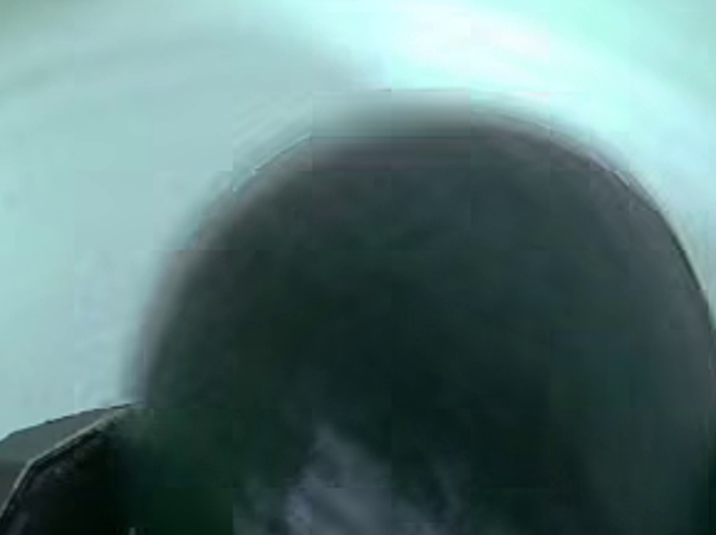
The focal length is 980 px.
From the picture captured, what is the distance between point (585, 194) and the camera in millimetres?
86

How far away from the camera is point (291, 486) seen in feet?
0.235

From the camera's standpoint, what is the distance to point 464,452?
0.228 ft

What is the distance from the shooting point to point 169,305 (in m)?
0.092

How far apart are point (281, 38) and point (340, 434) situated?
85mm

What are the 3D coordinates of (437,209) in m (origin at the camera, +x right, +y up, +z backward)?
(0.006, 0.005, -0.080)

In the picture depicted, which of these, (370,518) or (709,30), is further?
(709,30)

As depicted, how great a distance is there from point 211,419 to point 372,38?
3.20 inches

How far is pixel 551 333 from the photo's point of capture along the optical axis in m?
0.071

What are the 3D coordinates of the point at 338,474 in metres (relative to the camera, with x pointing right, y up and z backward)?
(-0.001, -0.015, -0.071)

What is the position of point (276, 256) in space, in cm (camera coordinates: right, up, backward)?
(-0.7, 0.1, -8.2)

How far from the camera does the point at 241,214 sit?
91mm

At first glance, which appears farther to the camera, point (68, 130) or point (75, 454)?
point (68, 130)

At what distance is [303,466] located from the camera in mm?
72

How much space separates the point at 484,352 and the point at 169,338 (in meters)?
0.031

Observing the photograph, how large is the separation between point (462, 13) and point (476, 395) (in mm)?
89

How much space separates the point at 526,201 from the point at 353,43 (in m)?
0.069

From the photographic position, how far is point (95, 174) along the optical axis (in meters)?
0.134

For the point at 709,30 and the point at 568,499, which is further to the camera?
the point at 709,30

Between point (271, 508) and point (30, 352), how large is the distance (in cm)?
6.2

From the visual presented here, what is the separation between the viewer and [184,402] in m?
0.081
